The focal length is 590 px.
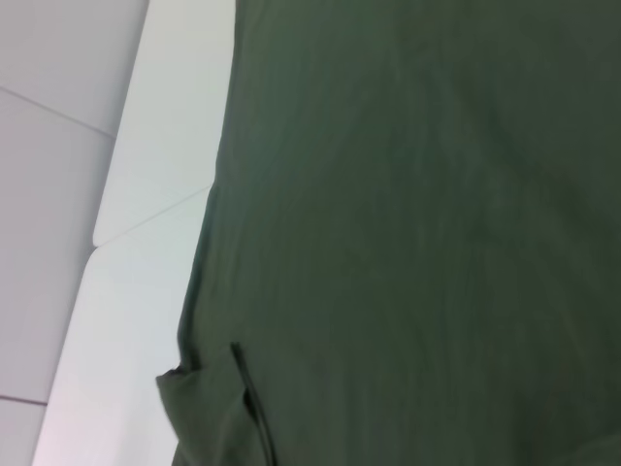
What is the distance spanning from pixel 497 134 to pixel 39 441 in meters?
0.659

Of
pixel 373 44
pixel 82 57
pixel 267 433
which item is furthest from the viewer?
pixel 82 57

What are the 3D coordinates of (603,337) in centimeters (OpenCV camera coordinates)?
(11.0, 3.9, 22.9)

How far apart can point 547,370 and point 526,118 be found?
0.404 feet

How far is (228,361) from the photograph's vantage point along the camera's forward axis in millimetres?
425

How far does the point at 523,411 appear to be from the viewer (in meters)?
0.244

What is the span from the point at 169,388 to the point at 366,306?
19.0 centimetres

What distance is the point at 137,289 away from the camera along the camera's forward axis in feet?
2.046

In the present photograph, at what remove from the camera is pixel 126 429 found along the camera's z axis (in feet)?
1.760

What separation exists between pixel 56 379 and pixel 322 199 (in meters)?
0.505

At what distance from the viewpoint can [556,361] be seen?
0.240 m

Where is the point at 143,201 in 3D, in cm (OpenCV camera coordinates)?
(-20.3, -3.9, 69.2)

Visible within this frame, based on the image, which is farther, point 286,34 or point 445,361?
point 286,34

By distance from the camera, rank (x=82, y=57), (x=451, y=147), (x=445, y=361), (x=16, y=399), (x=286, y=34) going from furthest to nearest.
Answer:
(x=82, y=57) > (x=16, y=399) > (x=286, y=34) > (x=451, y=147) > (x=445, y=361)

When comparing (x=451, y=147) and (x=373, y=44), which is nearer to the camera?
(x=451, y=147)

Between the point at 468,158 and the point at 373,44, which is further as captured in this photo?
the point at 373,44

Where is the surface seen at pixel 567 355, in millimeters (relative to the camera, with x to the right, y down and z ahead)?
(100, 48, 237)

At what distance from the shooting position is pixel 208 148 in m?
0.594

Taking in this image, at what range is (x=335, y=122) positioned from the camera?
16.68 inches

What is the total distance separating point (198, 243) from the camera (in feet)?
1.714

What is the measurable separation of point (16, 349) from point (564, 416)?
2.235 feet

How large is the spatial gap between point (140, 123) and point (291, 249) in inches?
18.47

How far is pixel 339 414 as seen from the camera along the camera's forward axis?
0.326m
